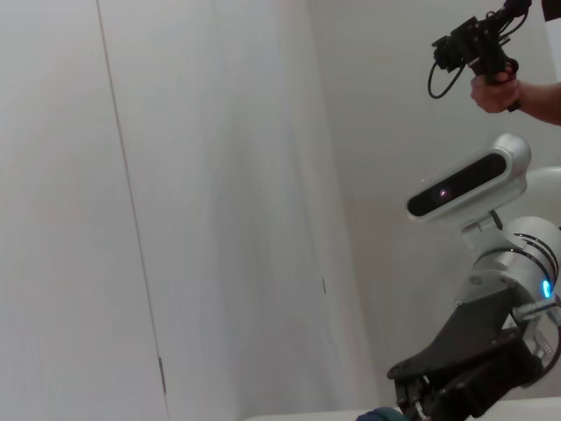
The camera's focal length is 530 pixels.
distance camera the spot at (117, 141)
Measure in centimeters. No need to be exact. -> 66 centimeters.
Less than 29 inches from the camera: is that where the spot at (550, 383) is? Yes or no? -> No.
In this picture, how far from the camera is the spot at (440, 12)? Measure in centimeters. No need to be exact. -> 162 centimeters.
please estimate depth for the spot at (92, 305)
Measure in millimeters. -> 570 millimeters.
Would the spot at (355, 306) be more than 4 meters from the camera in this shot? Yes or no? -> No.
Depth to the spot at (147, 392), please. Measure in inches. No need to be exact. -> 25 inches.
